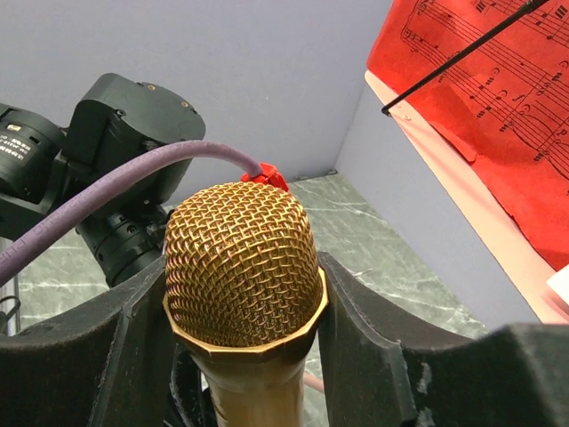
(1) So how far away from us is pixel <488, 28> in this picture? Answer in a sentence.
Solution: The range from the camera to pixel <488, 28> is 18.8 centimeters.
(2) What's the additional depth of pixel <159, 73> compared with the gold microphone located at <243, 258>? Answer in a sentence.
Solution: The extra depth of pixel <159, 73> over the gold microphone located at <243, 258> is 52.2 centimeters.
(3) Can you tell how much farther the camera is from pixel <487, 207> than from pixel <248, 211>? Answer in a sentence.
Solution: Pixel <487, 207> sits deeper in the scene than pixel <248, 211>, by 6.8 centimeters.
